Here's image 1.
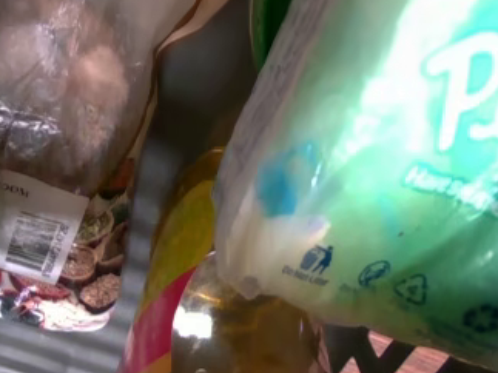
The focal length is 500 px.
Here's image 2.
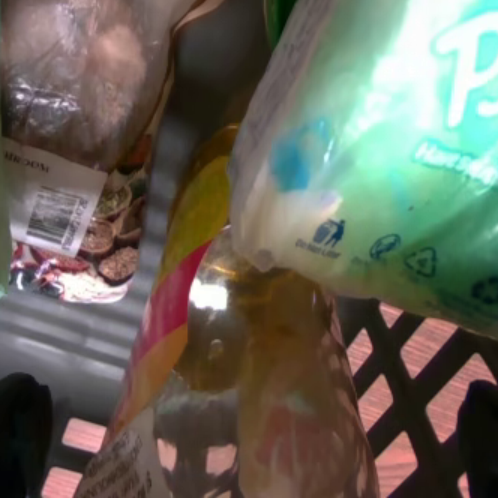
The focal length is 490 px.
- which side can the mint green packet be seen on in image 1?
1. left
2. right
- 2
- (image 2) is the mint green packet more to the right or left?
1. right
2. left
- 1
